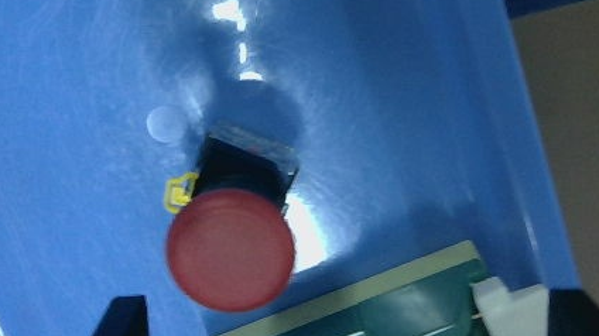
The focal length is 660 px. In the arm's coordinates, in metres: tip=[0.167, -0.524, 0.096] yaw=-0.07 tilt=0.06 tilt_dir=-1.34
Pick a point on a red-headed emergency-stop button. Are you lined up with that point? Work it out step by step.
Red-headed emergency-stop button: pixel (229, 246)
Where the gripper would land: (320, 170)
Offset right in the picture ≈ -0.030 m
Offset up in the picture ≈ 0.002 m
Picture right, in the arm's axes = (cos(yaw), sin(yaw)) = (cos(-0.07), sin(-0.07)) = (0.998, -0.070)
Picture up, in the arm's axes = (-sin(yaw), cos(yaw)) = (0.070, 0.998)
Move = offset right × picture right + offset up × picture up = -0.030 × (0.998, -0.070) + 0.002 × (0.070, 0.998) = (-0.030, 0.004) m
Goal = tip + move = (0.167, -0.524) + (-0.030, 0.004) = (0.137, -0.520) m
Length of the move = √((-0.030)² + 0.004²) = 0.030 m
Lined up (within 0.02 m)? 0.030 ≥ 0.02, so no
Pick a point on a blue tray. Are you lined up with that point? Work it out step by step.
Blue tray: pixel (7, 11)
Where the gripper would land: (320, 170)
Offset right in the picture ≈ -0.118 m
Offset up in the picture ≈ 0.067 m
Picture right, in the arm's axes = (cos(yaw), sin(yaw)) = (cos(-0.07), sin(-0.07)) = (0.998, -0.070)
Picture up, in the arm's axes = (-sin(yaw), cos(yaw)) = (0.070, 0.998)
Move = offset right × picture right + offset up × picture up = -0.118 × (0.998, -0.070) + 0.067 × (0.070, 0.998) = (-0.113, 0.075) m
Goal = tip + move = (0.167, -0.524) + (-0.113, 0.075) = (0.054, -0.449) m
Length of the move = √((-0.113)² + 0.075²) = 0.136 m
Lined up (within 0.02 m)? 0.136 ≥ 0.02, so no
